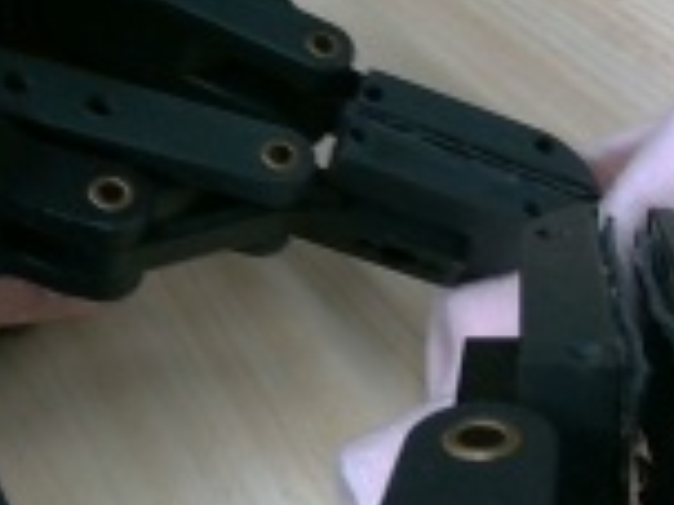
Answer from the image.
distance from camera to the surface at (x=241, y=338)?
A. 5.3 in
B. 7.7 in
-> B.
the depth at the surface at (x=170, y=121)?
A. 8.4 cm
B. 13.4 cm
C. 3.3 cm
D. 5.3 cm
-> B.
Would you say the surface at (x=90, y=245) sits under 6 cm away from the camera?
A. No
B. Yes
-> A.
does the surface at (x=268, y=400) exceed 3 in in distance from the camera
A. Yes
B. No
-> A.
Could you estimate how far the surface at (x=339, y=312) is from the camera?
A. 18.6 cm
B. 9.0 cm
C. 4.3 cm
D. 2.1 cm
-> A.
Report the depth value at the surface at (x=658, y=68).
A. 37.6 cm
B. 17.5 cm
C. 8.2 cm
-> B.
